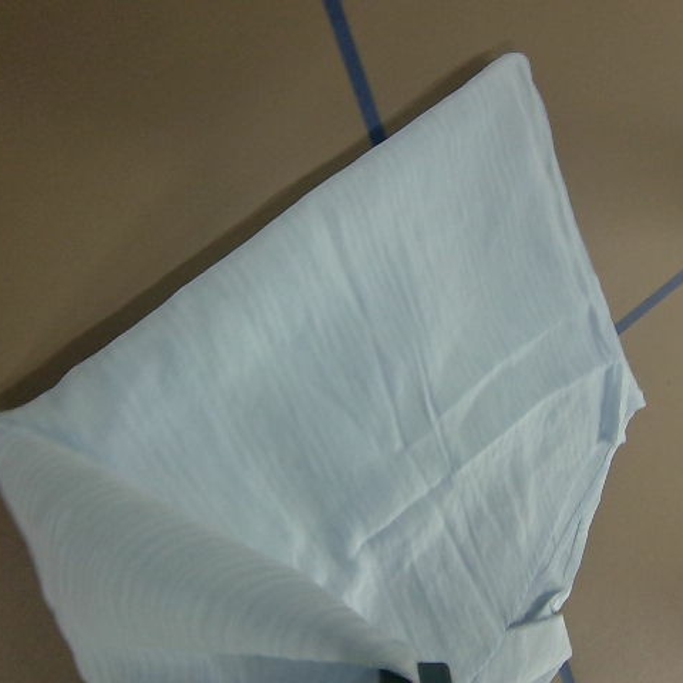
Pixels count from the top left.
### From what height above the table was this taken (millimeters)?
310 millimeters.

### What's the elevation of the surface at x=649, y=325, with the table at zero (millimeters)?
0 millimeters.

